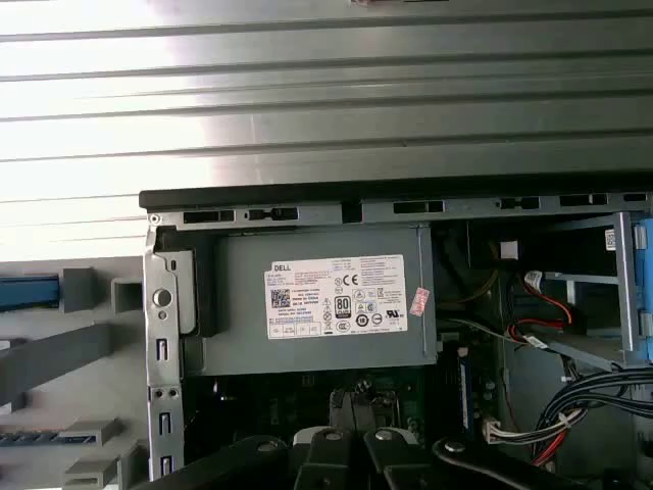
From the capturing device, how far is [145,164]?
37.6 centimetres

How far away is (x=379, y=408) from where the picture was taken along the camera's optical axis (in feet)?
1.168

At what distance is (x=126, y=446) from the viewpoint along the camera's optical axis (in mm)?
362

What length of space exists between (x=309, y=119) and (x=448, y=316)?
0.729 feet

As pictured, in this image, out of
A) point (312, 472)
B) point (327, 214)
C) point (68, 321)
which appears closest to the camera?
point (312, 472)

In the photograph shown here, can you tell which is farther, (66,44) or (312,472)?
(66,44)

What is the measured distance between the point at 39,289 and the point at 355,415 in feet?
0.938

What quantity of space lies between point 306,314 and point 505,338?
0.215m

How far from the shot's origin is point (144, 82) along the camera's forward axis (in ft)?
1.238

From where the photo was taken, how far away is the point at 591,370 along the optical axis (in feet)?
1.036

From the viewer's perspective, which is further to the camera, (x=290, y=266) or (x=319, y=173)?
(x=319, y=173)

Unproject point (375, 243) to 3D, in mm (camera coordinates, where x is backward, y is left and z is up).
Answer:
(-223, -27, 3)

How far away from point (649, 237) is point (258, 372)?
0.227 metres

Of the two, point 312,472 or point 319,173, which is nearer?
point 312,472

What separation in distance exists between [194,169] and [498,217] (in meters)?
0.274

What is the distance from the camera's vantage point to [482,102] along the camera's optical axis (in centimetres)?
38.3

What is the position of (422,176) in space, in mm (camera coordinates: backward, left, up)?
(-380, -91, 69)

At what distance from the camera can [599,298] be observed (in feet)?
0.980

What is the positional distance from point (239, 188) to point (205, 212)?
0.073ft

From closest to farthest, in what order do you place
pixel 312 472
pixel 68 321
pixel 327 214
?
pixel 312 472 < pixel 327 214 < pixel 68 321

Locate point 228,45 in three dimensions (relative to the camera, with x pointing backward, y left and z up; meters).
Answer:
(-0.380, 0.093, 0.193)

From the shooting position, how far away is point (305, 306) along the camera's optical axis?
221 mm

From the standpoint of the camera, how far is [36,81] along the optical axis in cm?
37.5
